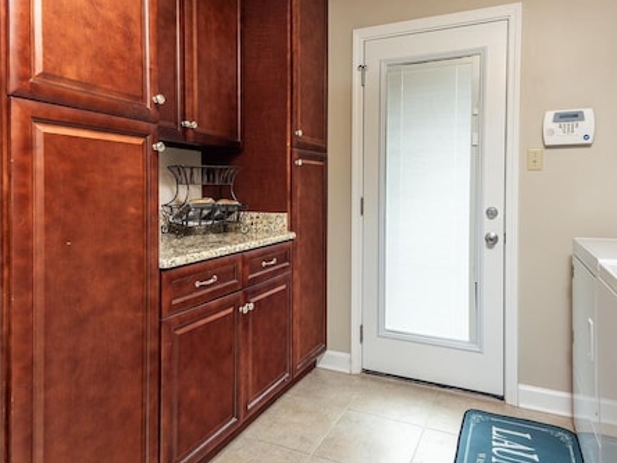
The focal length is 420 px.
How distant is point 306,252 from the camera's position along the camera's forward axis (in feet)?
8.29

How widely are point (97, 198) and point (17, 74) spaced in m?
0.36

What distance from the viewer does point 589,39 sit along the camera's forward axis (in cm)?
201

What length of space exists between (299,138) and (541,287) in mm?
1566

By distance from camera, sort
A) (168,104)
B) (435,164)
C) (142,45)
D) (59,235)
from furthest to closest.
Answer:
(435,164) > (168,104) > (142,45) > (59,235)

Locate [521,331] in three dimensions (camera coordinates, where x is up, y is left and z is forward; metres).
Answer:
(-0.55, -1.19, 2.23)

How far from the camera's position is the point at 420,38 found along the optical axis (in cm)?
240

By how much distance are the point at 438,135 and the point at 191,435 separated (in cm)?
196

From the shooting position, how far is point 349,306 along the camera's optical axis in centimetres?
272

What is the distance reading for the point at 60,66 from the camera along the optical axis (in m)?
1.17

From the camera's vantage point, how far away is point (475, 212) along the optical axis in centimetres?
230

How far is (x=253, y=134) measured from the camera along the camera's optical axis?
7.86ft

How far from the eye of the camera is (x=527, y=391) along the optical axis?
2.21 metres

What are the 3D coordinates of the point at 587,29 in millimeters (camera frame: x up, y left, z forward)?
(1021, -1413, 2011)

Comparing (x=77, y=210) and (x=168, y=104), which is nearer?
(x=77, y=210)

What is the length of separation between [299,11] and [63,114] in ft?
5.28

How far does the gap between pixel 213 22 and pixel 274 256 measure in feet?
4.07

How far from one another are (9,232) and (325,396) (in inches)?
72.0

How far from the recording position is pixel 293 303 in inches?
94.7

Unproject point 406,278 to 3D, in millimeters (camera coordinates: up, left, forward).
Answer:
(-292, -612, 2541)

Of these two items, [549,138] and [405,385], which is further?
[405,385]

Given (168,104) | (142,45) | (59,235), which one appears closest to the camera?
(59,235)
